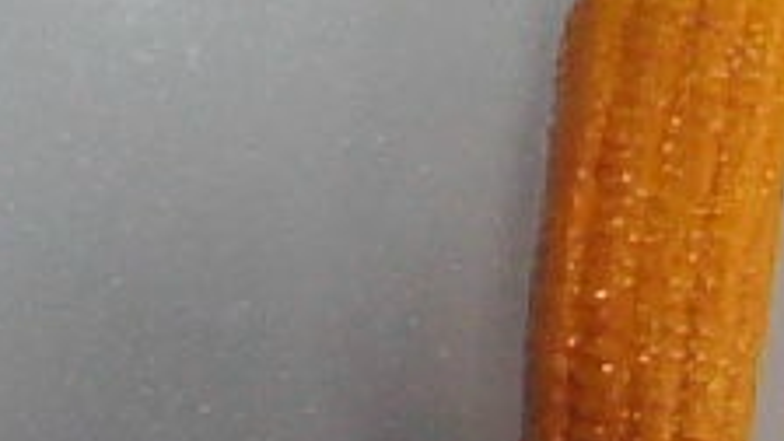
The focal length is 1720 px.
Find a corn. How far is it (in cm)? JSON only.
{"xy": [698, 8], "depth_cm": 30.8}
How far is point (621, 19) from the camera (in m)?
0.310
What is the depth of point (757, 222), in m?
0.298
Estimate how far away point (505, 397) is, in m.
0.324
